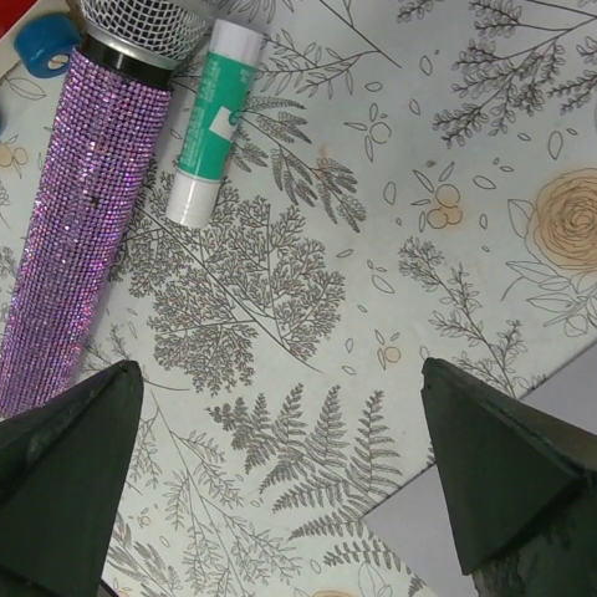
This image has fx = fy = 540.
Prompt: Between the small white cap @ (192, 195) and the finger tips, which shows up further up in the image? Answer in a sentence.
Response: The small white cap @ (192, 195) is further up in the image.

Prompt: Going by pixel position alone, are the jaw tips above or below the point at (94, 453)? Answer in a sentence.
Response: In the shot, the jaw tips are above the point at (94, 453).

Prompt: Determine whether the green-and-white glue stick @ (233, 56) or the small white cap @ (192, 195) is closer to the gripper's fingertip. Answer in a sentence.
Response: In the comparison of the green-and-white glue stick @ (233, 56) and the small white cap @ (192, 195), the gripper's nearest is the small white cap.

